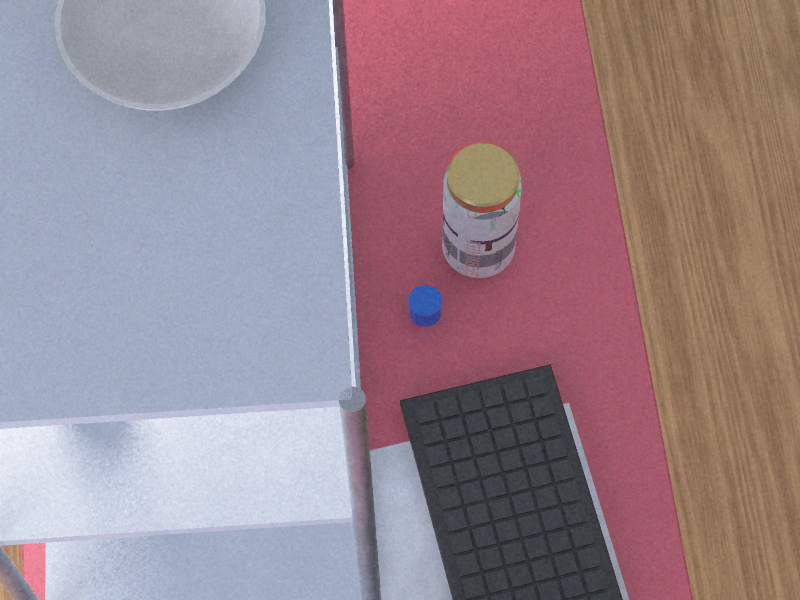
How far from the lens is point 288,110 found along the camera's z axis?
1.007m

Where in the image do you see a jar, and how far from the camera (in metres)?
(481, 209), 1.503 metres

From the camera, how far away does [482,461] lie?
1539 mm

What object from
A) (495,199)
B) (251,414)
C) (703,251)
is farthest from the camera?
(703,251)

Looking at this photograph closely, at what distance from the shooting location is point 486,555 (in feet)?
4.943

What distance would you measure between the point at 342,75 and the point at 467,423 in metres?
0.302

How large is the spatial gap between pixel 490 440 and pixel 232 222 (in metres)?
0.608

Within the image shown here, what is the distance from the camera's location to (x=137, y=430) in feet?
3.751

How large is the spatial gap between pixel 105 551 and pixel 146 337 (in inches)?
15.79

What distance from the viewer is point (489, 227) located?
152.8cm

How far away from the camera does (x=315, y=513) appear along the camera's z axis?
3.677 feet

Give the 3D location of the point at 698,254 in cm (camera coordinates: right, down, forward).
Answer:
(38.9, -5.9, 246.3)

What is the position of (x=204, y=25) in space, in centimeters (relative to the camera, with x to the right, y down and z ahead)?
(-10.6, -14.9, 102.4)

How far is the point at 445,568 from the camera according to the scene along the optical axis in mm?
1508

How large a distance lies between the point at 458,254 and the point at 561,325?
0.354ft

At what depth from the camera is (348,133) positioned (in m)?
1.609

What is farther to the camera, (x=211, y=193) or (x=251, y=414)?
(x=251, y=414)

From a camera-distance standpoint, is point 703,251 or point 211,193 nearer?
point 211,193
